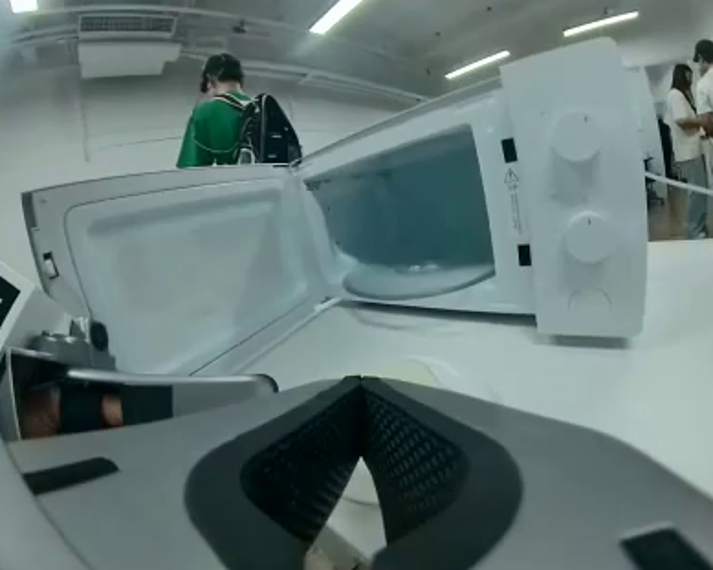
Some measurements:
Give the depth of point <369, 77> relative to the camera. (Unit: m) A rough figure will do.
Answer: 3.85 m
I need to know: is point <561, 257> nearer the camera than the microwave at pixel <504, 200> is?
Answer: yes
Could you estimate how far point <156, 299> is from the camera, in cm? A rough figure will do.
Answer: 25 cm
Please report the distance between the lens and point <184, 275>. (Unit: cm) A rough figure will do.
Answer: 28 cm
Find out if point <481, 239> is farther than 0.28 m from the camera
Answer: yes
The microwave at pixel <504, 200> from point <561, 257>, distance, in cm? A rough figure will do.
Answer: 8 cm
